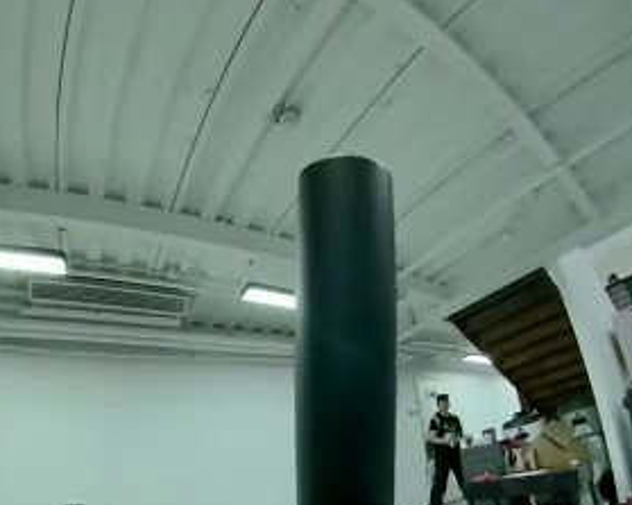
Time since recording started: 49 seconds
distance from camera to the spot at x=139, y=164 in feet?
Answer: 6.4
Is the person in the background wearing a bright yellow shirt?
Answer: No
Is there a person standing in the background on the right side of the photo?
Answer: Yes, a person in dark clothes is standing there.
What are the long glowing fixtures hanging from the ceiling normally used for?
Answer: Lighting the room
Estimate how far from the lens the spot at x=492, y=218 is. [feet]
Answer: 8.8
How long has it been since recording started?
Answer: 49 seconds
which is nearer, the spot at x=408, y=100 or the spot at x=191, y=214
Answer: spot at x=408, y=100
